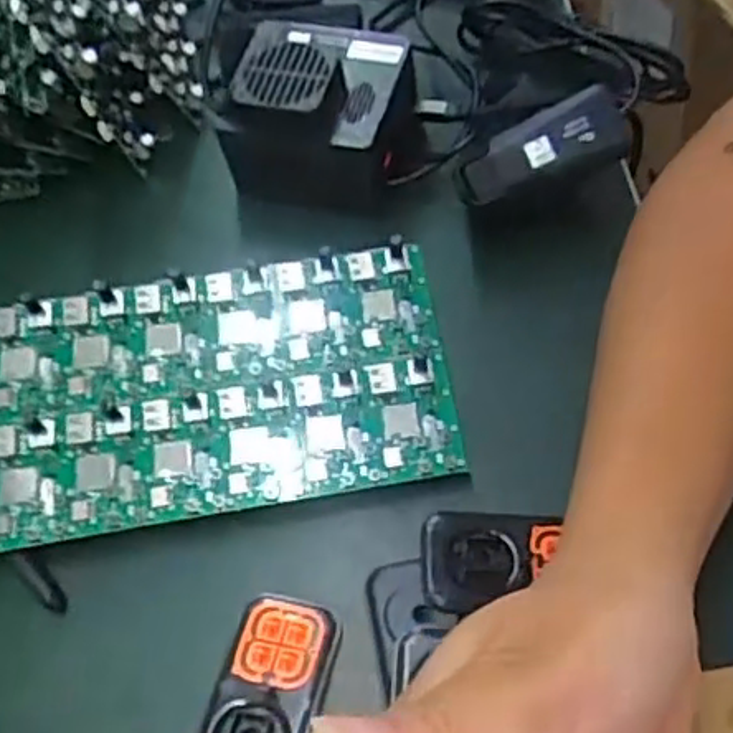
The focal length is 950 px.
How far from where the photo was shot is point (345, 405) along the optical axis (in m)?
0.392

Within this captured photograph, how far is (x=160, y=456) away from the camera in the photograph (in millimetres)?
386

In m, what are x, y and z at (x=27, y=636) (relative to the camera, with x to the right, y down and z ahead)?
(-0.131, 0.105, 0.370)

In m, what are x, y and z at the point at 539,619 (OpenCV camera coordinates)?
(0.045, 0.066, 0.242)

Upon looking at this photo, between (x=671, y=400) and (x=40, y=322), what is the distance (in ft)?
0.860

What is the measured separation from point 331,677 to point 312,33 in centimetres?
29.1

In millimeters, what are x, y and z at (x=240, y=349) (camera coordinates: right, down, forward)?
(-53, -7, 407)

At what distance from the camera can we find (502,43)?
0.491m

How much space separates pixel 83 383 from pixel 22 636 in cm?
10.4

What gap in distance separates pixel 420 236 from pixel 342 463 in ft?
0.447

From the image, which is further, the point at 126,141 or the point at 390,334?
the point at 126,141

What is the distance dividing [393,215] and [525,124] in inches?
3.15

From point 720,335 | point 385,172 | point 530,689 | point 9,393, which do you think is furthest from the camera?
point 385,172

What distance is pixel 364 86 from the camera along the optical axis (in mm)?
439

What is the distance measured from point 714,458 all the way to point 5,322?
294 millimetres

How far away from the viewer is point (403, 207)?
1.515 ft

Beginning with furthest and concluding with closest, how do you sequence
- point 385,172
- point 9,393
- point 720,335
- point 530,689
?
1. point 385,172
2. point 9,393
3. point 720,335
4. point 530,689

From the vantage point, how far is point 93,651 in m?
0.369

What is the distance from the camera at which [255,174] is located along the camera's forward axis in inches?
18.20

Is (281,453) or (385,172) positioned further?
(385,172)

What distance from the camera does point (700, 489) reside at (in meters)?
0.305

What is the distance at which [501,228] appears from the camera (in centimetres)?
42.8

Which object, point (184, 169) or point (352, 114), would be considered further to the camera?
point (184, 169)
